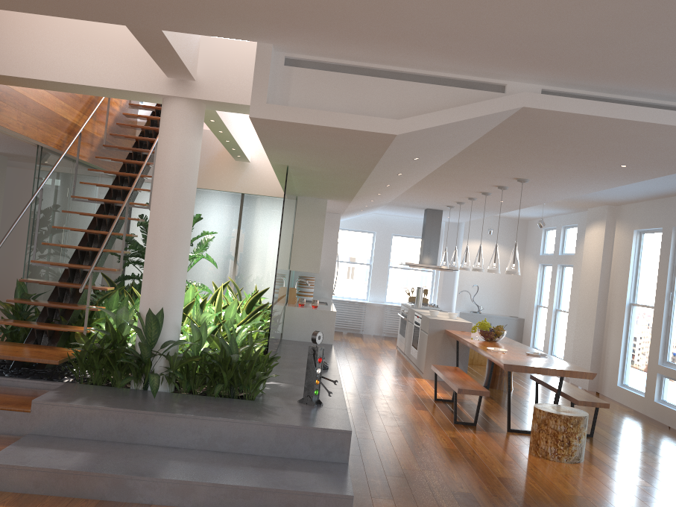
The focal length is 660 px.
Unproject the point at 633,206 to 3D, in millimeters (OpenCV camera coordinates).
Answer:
(4058, -649, 8988)

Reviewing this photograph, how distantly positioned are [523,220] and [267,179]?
633 centimetres

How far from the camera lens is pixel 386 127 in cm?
391

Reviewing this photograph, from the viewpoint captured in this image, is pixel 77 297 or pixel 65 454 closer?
pixel 65 454

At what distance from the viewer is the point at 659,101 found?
4106mm

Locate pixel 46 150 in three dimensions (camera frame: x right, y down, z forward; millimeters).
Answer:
(-2887, -1023, 6614)

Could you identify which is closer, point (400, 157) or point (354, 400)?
point (400, 157)

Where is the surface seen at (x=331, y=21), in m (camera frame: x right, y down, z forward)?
(-0.03, -1.19, 3.40)

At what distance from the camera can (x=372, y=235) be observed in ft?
45.9

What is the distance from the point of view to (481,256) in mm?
8204

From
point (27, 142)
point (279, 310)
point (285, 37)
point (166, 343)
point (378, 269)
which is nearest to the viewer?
point (285, 37)

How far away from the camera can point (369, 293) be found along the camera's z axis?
13.9 m

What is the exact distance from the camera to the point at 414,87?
4.05 m

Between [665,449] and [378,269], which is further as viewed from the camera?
[378,269]

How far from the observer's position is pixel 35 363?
554 centimetres

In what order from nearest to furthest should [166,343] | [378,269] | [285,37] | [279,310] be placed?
[285,37], [166,343], [279,310], [378,269]

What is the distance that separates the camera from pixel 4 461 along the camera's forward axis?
12.4 feet

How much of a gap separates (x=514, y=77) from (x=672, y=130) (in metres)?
1.07

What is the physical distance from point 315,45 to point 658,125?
2142 mm

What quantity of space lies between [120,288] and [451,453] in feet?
12.1

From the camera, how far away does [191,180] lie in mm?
5067

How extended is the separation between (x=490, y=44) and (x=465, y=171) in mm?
3305

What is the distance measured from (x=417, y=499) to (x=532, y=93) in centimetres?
266
